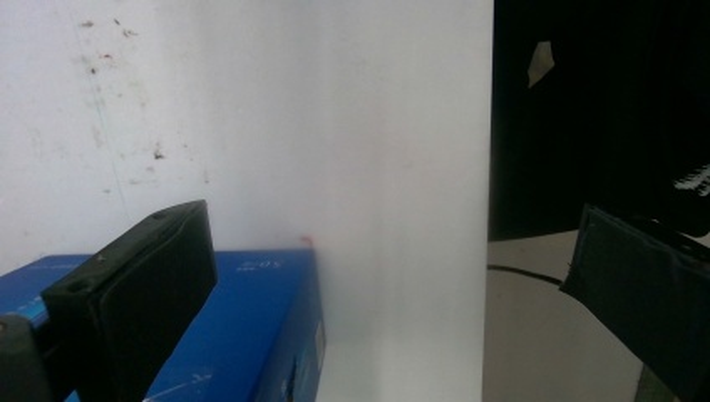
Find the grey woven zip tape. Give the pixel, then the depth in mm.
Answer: This image doesn't seem to have a grey woven zip tape in it.
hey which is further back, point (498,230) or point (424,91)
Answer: Point (498,230).
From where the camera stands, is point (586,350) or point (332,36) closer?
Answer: Point (332,36).
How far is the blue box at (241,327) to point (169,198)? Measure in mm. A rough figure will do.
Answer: 148 mm.
